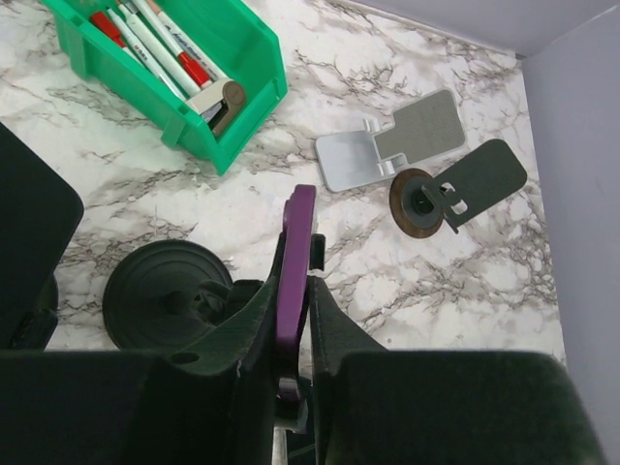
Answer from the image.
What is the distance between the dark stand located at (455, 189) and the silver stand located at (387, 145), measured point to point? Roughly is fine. 0.09 meters
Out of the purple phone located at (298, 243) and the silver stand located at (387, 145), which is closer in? The purple phone
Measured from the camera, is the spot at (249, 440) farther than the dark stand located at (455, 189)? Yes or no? No
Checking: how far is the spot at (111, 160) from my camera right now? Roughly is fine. 0.33 meters
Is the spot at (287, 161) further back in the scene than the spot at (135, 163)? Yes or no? Yes
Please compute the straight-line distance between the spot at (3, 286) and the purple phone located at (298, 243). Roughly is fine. 0.11 meters
